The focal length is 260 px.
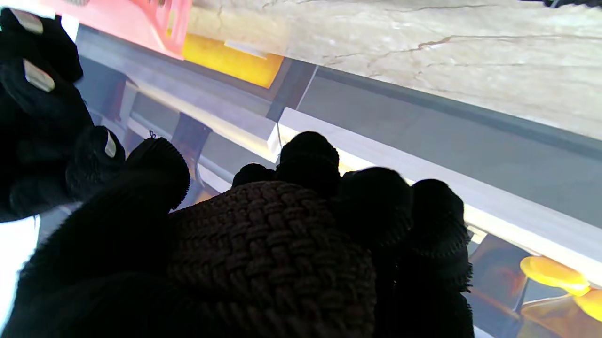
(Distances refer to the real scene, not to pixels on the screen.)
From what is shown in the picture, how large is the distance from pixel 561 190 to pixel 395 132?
191 millimetres

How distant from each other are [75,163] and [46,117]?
2.8 cm

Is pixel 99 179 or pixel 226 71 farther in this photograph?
pixel 226 71

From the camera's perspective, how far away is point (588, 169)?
0.272 meters

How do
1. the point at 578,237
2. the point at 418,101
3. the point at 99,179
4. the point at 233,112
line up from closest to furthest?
the point at 99,179 < the point at 578,237 < the point at 418,101 < the point at 233,112

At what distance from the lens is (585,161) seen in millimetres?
274

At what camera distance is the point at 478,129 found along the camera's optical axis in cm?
32.2

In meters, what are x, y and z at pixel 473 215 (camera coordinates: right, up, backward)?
(0.218, -0.045, -0.311)

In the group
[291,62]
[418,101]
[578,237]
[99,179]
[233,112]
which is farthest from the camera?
[233,112]

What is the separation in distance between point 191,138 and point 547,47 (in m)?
0.557

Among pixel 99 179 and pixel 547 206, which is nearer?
pixel 99 179

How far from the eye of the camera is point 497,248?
295 millimetres

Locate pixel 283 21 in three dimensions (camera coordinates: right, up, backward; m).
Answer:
(-0.012, 0.179, -0.293)

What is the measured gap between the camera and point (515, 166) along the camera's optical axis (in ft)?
0.987

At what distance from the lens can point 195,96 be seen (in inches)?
22.47

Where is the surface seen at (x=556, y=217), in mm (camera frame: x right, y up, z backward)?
(288, -43, -278)

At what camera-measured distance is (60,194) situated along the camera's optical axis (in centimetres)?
14.0

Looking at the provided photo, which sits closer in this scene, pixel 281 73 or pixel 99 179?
pixel 99 179

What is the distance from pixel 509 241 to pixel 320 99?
1.046ft

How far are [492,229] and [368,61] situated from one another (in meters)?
0.251

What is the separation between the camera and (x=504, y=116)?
12.27 inches

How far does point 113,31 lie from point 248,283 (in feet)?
1.278

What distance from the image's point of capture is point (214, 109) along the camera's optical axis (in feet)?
1.765
